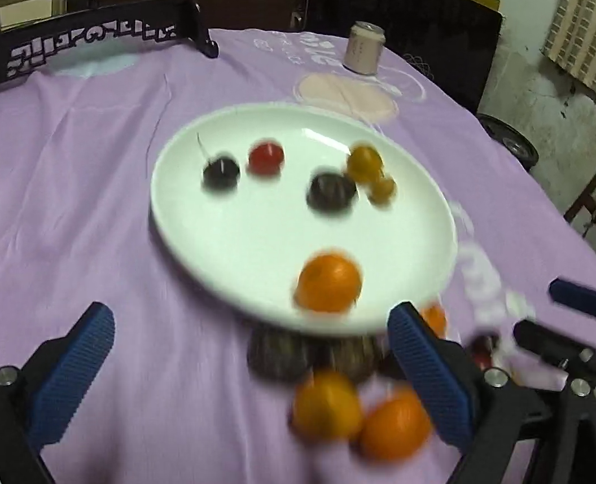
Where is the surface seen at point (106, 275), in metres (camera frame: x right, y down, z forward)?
(-0.131, 0.026, 0.214)

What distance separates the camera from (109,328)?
0.333 feet

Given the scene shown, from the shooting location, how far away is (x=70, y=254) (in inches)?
8.45

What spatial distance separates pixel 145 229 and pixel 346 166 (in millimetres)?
208

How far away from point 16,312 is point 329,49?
27.24 inches

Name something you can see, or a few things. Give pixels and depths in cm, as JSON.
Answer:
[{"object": "white plate", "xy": [171, 198], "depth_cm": 24.8}, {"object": "small tan fruit", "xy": [382, 188], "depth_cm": 31.6}, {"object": "can", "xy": [364, 47], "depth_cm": 53.5}]

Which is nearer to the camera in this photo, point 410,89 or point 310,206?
point 310,206

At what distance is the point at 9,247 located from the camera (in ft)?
0.660

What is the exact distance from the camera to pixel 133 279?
0.219 metres

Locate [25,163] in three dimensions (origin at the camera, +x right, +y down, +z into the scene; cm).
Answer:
(-27.3, -7.4, 26.3)

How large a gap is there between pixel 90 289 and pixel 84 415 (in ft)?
0.290

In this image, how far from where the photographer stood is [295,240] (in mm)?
272

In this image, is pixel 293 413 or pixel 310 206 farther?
pixel 310 206

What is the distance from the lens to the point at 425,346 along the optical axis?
0.304ft

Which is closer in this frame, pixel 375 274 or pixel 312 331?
pixel 312 331

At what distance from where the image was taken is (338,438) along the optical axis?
0.167 metres

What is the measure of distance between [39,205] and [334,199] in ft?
0.835

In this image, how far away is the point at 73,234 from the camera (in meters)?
0.225
